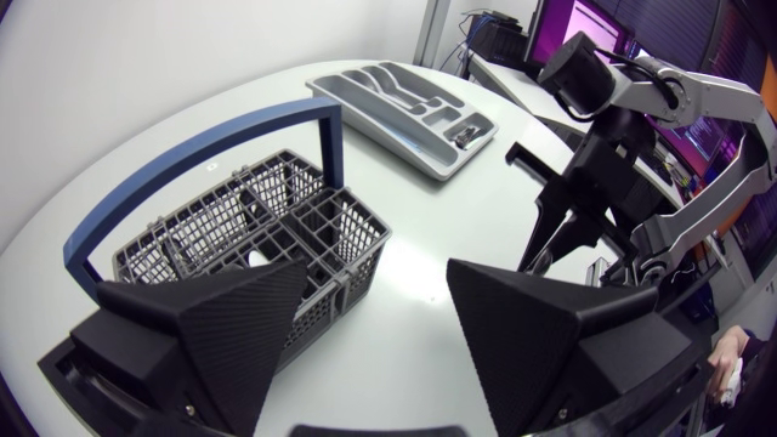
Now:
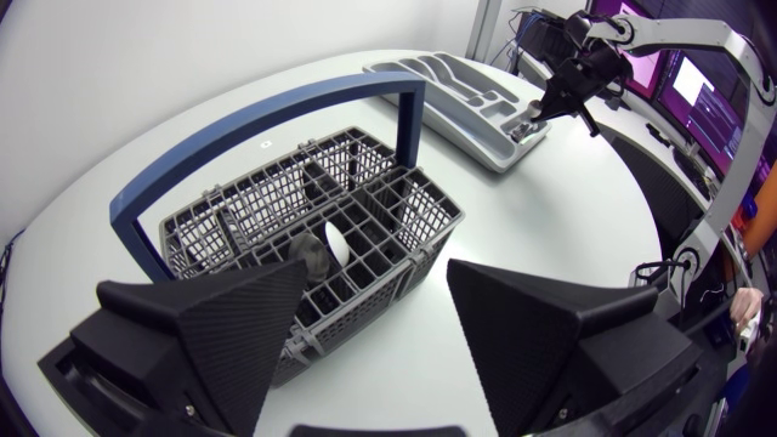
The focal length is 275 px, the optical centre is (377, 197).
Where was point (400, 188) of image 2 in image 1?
[331, 209]
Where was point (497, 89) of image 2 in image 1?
[442, 95]
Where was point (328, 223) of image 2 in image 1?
[254, 252]
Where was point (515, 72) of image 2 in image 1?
[466, 74]
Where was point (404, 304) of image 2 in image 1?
[348, 318]
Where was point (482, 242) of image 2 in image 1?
[425, 251]
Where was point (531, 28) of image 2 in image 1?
[481, 30]
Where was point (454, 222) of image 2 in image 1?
[382, 240]
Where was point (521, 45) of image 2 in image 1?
[471, 47]
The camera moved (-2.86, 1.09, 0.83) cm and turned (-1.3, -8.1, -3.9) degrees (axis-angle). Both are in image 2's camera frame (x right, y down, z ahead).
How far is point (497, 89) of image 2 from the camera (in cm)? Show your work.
In image 1: (442, 95)
Lens distortion: too large to triangulate
Estimated depth ≈ 59.6 cm
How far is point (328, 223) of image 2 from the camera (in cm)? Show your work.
In image 1: (254, 252)
Lens distortion: too large to triangulate
Estimated depth ≈ 16.3 cm
